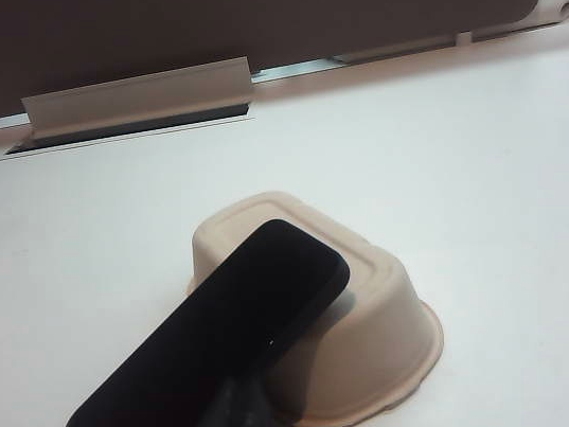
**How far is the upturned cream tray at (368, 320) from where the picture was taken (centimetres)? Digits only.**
23.8

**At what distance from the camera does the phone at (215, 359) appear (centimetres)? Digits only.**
22.6

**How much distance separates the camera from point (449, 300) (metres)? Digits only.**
0.300

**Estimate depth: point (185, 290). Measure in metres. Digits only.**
0.361

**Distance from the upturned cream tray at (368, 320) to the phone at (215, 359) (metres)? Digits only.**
0.076

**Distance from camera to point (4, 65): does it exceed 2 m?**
No

